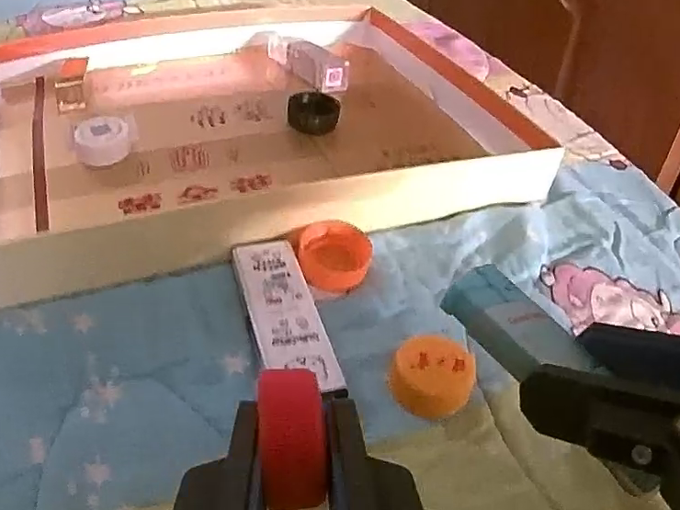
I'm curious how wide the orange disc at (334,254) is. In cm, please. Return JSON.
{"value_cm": 3.0}
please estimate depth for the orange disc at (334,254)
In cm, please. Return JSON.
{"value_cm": 23.4}
